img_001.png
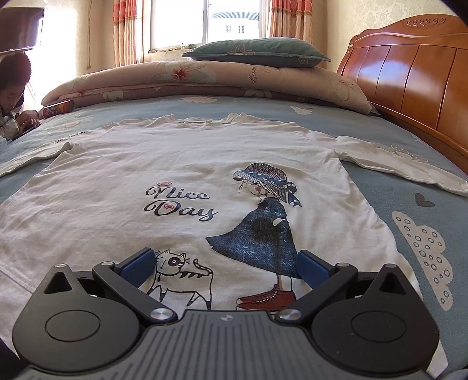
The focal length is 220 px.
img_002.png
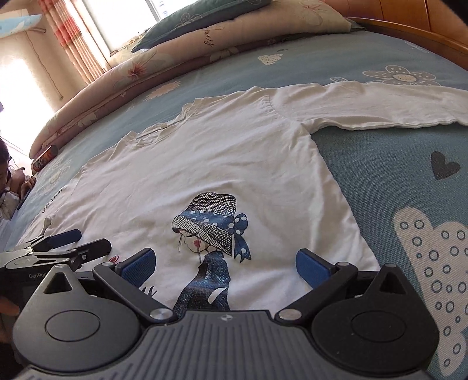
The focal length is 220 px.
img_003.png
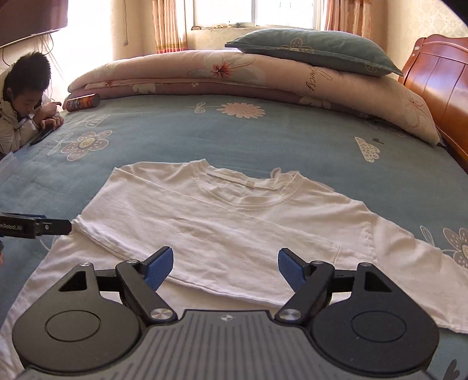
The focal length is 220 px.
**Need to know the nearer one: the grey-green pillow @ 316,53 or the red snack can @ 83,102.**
grey-green pillow

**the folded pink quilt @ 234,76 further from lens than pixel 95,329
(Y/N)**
Y.

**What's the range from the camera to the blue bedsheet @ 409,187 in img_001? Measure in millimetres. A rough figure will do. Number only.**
245

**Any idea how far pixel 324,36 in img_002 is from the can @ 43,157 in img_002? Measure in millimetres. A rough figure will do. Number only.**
1417

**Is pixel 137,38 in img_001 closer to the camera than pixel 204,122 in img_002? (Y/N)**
N.

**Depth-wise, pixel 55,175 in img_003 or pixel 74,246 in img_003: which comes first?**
pixel 74,246 in img_003

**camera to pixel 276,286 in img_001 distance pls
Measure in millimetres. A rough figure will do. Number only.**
131

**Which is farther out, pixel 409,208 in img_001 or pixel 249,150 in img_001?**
pixel 249,150 in img_001

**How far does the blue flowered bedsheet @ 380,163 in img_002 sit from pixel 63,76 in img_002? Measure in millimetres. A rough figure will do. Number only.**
3124

